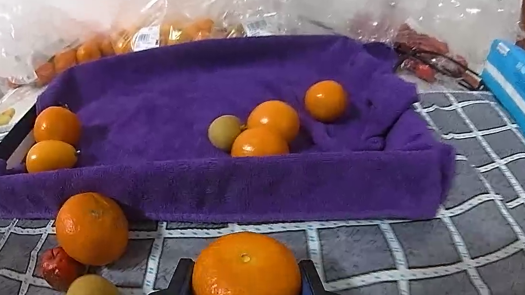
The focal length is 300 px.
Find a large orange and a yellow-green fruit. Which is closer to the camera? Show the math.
Large orange: pixel (246, 282), depth ≈ 9.6 cm
Yellow-green fruit: pixel (224, 133), depth ≈ 19.1 cm
Compare the depths: 9.6 < 19.1
Closer: large orange
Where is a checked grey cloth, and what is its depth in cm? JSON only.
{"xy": [460, 288], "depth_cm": 11.6}
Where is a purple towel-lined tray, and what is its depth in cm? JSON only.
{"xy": [211, 196], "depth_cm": 15.4}
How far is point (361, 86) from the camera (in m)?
0.222
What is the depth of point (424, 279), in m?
0.125
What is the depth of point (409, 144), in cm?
15.1
